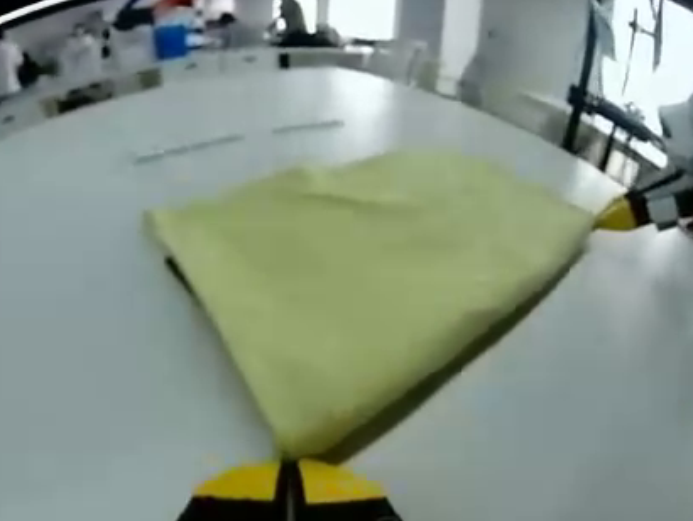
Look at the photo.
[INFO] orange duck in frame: No
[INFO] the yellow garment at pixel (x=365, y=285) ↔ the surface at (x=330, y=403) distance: 0.075 m
